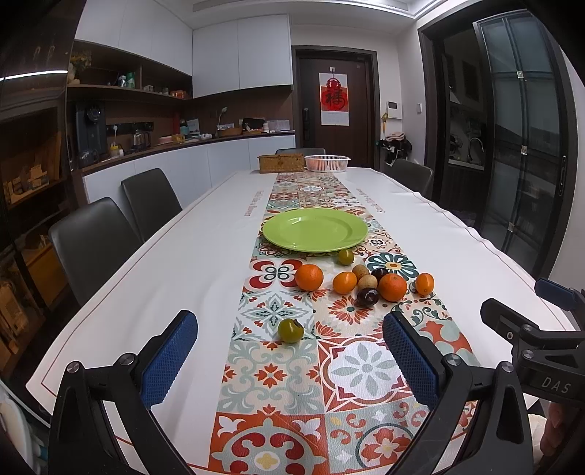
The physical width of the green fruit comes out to 2.9 cm.
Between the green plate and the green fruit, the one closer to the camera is the green fruit.
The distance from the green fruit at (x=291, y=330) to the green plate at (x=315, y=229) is 29.8 cm.
